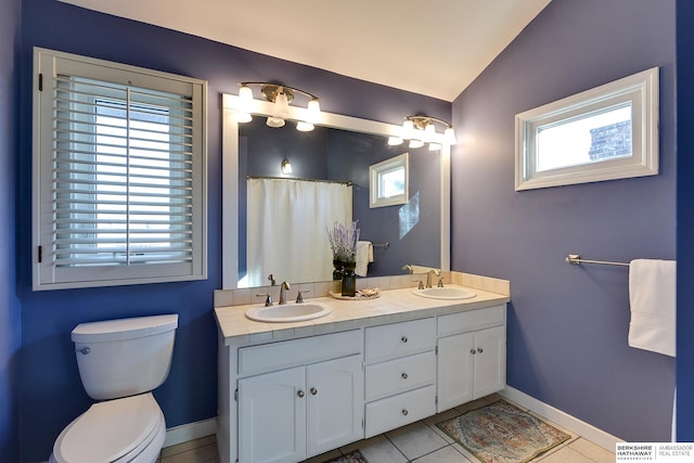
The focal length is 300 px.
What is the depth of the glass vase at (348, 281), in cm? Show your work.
Opposite edges: (348, 261), (348, 296)
Actual size: about 24.9 cm
Apparent size = 296 - 261 = 35 px
Depth = focal length * actual size / apparent size = 300 * 24.9 / 35 = 213.4 cm
